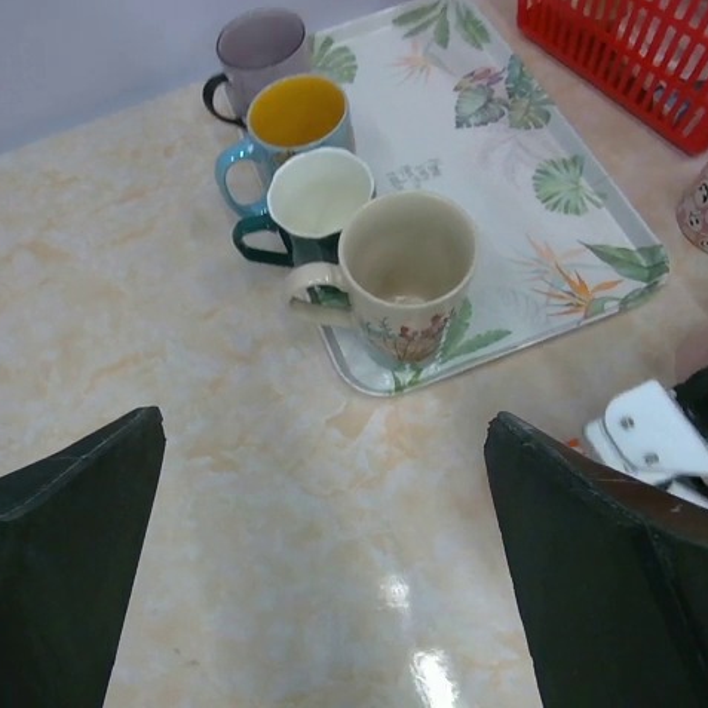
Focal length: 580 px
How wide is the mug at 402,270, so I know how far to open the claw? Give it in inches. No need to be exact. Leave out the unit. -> 4
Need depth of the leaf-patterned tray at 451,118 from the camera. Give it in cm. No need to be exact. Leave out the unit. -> 61
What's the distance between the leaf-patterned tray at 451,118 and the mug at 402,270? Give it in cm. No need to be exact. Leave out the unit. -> 24
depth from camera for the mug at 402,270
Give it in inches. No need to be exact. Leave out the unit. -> 18
